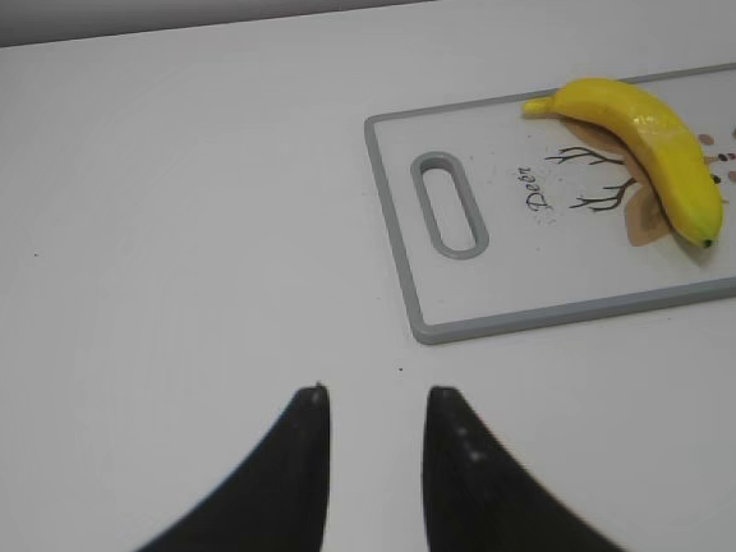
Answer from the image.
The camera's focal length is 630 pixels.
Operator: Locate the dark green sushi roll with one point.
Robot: I can't spot any dark green sushi roll.
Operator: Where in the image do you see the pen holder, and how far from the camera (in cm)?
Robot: I can't find the pen holder in this picture.
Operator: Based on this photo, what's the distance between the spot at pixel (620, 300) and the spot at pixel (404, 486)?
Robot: Just about 18.1 centimeters.
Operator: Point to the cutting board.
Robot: (515, 321)
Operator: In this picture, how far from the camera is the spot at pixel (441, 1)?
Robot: I'd estimate 65.1 centimeters.
